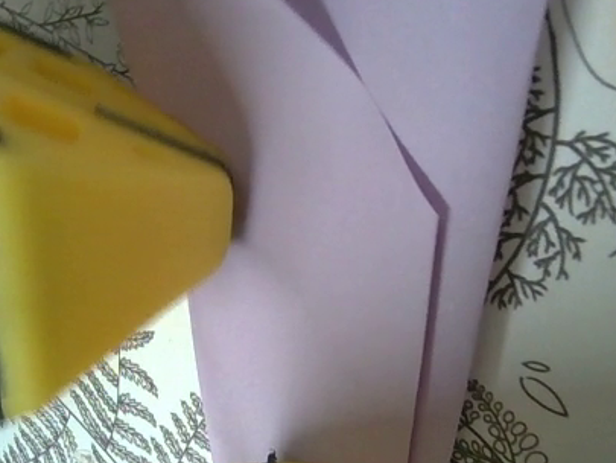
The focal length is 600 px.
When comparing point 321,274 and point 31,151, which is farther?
point 321,274

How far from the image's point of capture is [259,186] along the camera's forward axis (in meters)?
0.089

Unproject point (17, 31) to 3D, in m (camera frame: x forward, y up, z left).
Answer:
(0.095, 0.033, 0.047)

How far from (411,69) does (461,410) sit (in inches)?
1.70

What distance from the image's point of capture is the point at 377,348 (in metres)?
0.081

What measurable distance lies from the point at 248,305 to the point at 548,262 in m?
0.044

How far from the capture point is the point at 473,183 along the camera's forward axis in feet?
0.238

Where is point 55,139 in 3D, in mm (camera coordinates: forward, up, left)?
(65, 10, 28)

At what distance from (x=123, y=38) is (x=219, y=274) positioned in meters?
0.046

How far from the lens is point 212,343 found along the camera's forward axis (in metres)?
0.097

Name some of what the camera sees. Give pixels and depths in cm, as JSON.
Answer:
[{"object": "paper", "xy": [335, 270], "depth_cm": 8.3}]

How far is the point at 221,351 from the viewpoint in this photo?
96 millimetres

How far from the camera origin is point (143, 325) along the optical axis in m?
0.078

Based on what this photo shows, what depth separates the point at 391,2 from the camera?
7.6cm

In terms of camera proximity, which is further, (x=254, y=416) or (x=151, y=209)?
(x=254, y=416)

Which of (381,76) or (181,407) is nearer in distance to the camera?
(381,76)

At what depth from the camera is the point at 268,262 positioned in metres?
0.089

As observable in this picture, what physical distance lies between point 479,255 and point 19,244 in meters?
0.052
